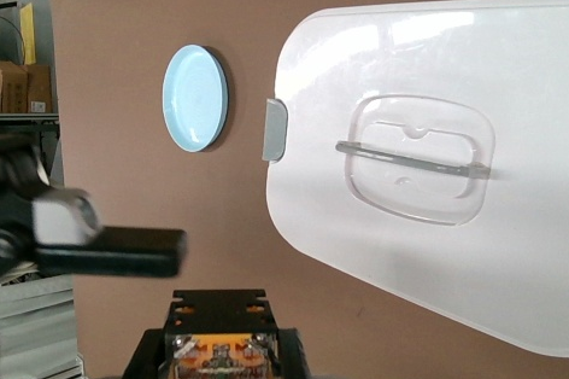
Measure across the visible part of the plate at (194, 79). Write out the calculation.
Actual span ~ 18.0 cm
Edge pixels: (195, 45), (195, 151)
Apparent span = 151 - 45 = 106 px
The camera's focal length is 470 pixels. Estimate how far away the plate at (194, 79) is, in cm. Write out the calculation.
Distance from the camera = focal length * actual span / apparent span = 470 * 18.0 / 106 = 79.8 cm
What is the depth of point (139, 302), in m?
1.082
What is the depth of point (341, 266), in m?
0.438
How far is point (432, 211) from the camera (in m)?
0.366
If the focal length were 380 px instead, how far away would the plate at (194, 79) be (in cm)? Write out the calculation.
Distance from the camera = focal length * actual span / apparent span = 380 * 18.0 / 106 = 64.5 cm
